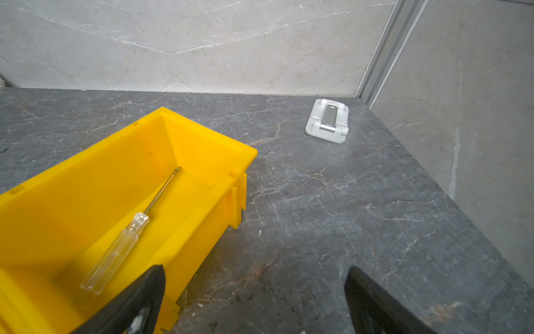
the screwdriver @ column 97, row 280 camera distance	15.4 cm.
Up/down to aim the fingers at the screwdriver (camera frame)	Down.
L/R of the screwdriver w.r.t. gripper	Left.
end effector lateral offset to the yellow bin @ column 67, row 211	Left: 15.6 cm.
